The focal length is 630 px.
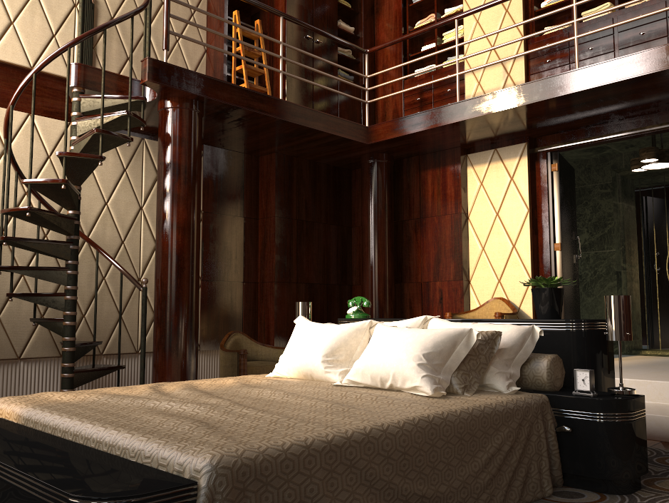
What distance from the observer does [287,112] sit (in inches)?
197

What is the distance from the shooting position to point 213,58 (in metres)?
5.68

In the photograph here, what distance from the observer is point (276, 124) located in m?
5.08

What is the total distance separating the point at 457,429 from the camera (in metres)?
2.02

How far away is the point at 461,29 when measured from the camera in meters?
6.17

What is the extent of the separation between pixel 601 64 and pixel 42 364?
4.43 m

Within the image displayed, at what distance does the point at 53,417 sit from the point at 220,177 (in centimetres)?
398

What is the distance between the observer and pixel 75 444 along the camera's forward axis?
5.76ft

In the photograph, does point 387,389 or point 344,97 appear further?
point 344,97

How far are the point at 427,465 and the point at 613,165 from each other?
5461 mm

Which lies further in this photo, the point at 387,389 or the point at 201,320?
the point at 201,320

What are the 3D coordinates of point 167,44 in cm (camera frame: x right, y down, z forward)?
(-113, -140, 429)

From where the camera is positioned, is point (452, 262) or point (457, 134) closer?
point (457, 134)

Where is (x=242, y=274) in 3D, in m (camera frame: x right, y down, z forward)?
(-0.85, 0.21, 5.86)

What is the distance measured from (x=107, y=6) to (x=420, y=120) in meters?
2.71

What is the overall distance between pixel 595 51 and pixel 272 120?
2.66 meters

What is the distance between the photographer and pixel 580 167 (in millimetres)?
6708

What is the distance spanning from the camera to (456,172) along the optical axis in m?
5.78

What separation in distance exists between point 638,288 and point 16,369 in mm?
5779

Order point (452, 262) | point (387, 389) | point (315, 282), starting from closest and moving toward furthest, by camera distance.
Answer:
1. point (387, 389)
2. point (452, 262)
3. point (315, 282)

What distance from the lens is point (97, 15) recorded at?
5.02m

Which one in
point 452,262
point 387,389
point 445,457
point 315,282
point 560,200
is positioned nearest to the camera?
point 445,457

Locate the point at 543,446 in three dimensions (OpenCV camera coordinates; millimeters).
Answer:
(787, 733, 2384)
